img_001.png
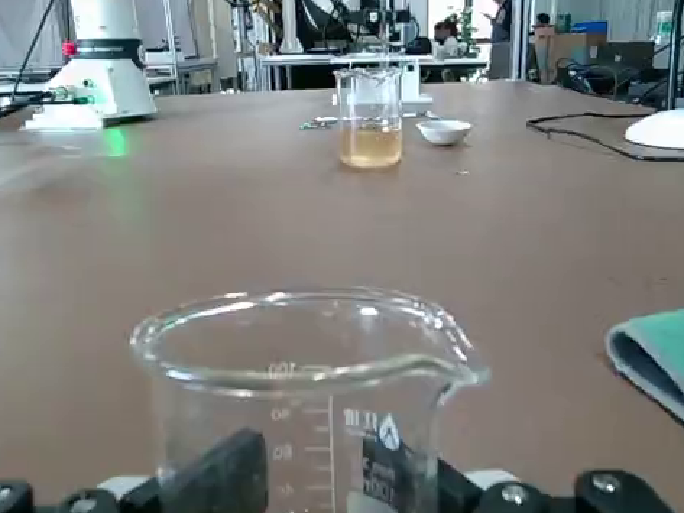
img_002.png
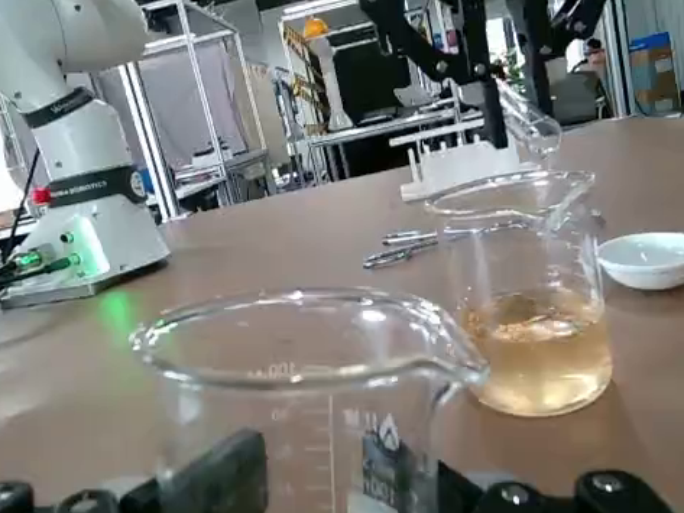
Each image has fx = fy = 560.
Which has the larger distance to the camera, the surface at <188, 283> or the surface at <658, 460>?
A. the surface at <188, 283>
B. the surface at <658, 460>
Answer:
A. the surface at <188, 283>
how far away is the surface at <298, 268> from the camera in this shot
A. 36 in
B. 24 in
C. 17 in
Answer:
B. 24 in
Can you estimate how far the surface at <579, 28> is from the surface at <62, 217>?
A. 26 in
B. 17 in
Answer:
A. 26 in
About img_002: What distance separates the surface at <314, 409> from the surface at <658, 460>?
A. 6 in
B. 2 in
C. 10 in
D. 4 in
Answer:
A. 6 in
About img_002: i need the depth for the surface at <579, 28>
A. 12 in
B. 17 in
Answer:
A. 12 in
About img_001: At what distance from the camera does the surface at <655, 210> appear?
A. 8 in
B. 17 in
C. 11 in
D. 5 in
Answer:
B. 17 in
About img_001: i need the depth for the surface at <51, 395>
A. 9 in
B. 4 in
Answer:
A. 9 in
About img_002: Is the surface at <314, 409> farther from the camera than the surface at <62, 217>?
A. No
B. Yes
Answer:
A. No
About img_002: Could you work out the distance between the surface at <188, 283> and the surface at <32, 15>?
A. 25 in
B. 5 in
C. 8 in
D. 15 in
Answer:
D. 15 in
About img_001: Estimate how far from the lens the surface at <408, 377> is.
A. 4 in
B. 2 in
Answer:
A. 4 in
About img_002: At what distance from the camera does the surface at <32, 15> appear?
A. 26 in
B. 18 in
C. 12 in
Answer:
A. 26 in
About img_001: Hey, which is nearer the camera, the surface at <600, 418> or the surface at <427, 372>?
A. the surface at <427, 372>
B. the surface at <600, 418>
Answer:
A. the surface at <427, 372>
